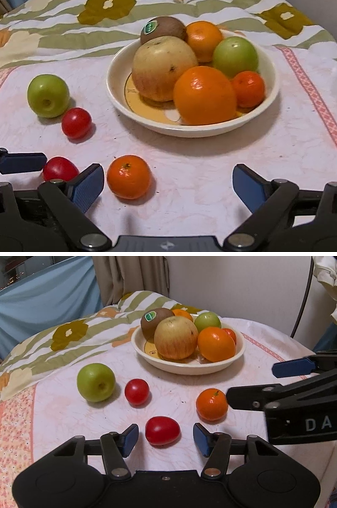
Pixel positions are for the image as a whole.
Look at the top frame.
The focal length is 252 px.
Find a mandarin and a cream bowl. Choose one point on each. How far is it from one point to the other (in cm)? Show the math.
Mandarin: pixel (129, 177), depth: about 19.1 cm
Cream bowl: pixel (190, 131), depth: about 21.0 cm
Offset across the image: about 6.0 cm
Depth offset = 21.0 - 19.1 = 1.9 cm
Total distance = sqrt(offset across the image^2 + depth offset^2) = sqrt(6.0^2 + 1.9^2) = 6.3 cm
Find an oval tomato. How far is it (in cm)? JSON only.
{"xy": [58, 167], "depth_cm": 20.2}
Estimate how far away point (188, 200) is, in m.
0.199
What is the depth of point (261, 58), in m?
0.294
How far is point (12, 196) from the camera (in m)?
0.074
